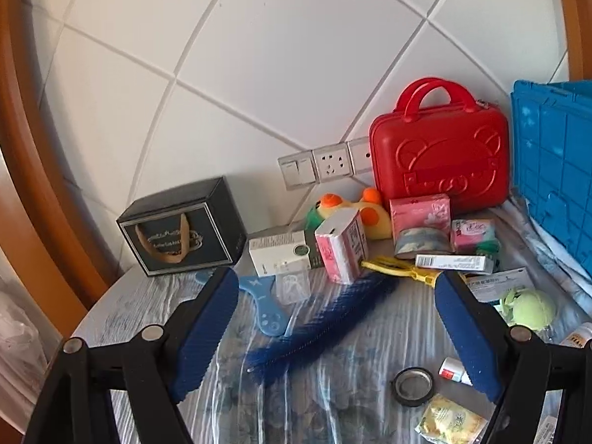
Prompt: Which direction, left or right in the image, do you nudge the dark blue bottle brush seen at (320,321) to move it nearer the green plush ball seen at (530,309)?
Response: Right.

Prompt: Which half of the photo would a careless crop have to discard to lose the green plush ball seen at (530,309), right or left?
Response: Right.

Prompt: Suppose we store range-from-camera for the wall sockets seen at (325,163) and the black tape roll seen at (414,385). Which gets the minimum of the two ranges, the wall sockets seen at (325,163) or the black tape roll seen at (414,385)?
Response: The black tape roll.

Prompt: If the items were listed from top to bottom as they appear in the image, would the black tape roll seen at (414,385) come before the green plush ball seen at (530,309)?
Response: No.

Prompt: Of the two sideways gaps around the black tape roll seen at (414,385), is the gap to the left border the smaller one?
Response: No.

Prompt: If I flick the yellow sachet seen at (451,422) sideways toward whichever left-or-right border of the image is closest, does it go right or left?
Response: Right.

